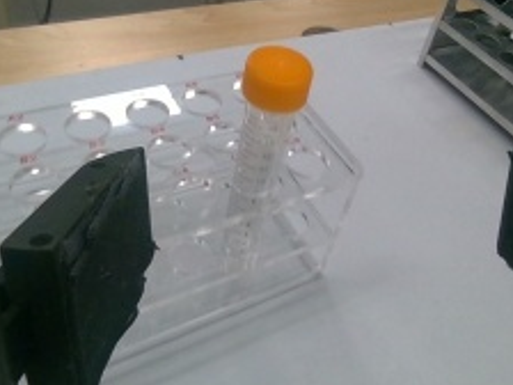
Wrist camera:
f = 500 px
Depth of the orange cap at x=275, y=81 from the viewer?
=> 14.7 cm
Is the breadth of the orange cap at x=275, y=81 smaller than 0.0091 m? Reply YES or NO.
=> NO
